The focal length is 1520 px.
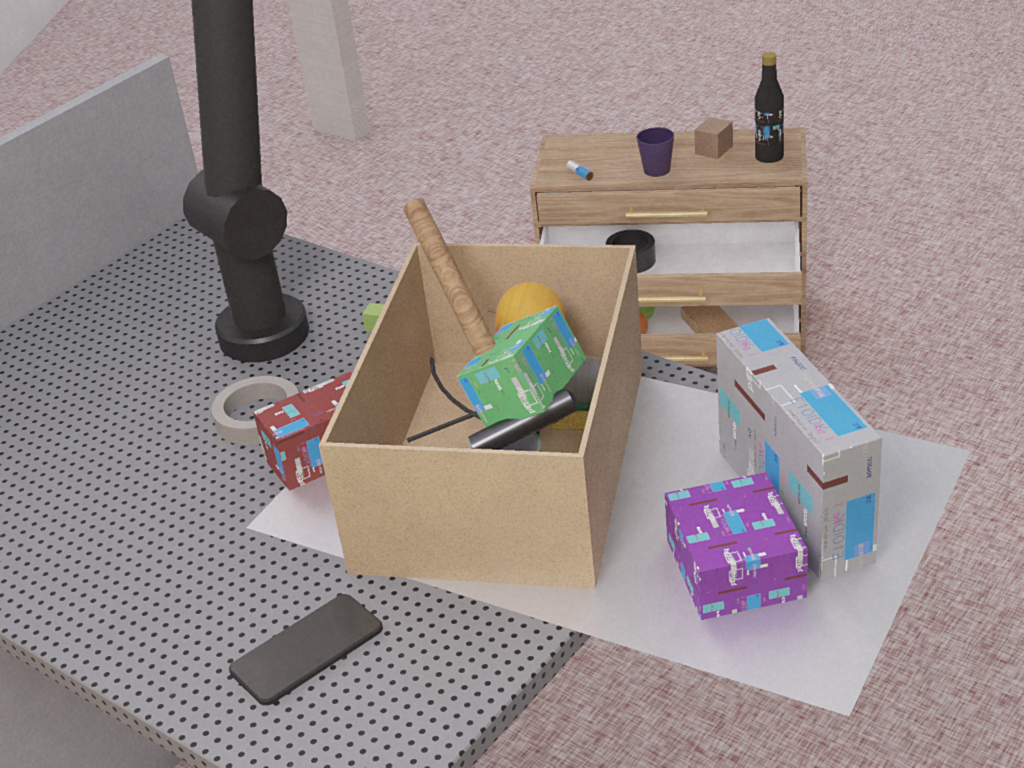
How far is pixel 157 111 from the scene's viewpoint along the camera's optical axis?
2143 millimetres

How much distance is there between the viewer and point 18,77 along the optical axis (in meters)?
5.097

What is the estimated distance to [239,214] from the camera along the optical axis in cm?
178.9

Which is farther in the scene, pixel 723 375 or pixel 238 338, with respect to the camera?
pixel 238 338

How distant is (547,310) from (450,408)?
254mm

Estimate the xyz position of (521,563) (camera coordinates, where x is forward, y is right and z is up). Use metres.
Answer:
(1.515, 0.009, -0.179)

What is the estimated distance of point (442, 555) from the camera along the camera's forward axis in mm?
1530

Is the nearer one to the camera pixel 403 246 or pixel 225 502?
pixel 225 502

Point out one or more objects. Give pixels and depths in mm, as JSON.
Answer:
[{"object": "phone", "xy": [305, 649], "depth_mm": 1479}]

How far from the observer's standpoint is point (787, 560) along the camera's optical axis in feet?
4.734

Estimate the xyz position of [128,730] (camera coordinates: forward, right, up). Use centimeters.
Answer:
(246.9, -62.4, -56.3)

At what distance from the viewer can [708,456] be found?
1667 mm

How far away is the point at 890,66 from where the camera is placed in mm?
4496

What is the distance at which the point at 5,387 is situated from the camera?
6.296 ft

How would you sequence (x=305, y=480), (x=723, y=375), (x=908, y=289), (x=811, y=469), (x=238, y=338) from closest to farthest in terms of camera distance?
(x=811, y=469), (x=723, y=375), (x=305, y=480), (x=238, y=338), (x=908, y=289)

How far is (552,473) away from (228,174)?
60.6 centimetres

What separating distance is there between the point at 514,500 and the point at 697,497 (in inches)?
7.44

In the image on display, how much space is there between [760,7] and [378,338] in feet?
11.950
